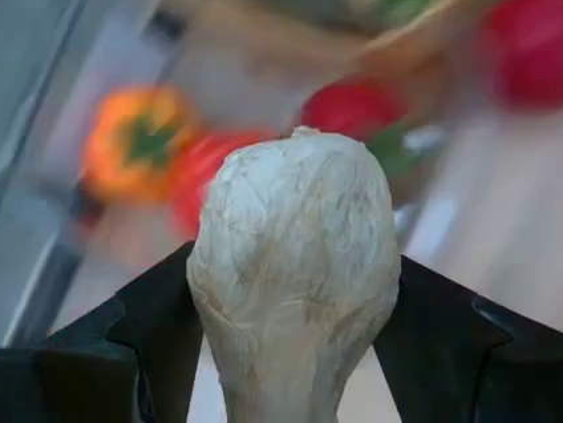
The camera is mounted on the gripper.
Find the depth of the orange pepper seen at (134, 142).

From where the picture was taken, the orange pepper seen at (134, 142) is about 267 mm away.

How big is the sideways gap from the hand to the orange pepper seen at (134, 142), and which way?

The TCP must translate sideways to align with the orange pepper seen at (134, 142), by 77 mm left.

Looking through the wrist camera, do I go up or down to face the white garlic bulb seen at (294, 257) head-on?

For the fingers to point right at the white garlic bulb seen at (294, 257), the wrist-cam view says move up.

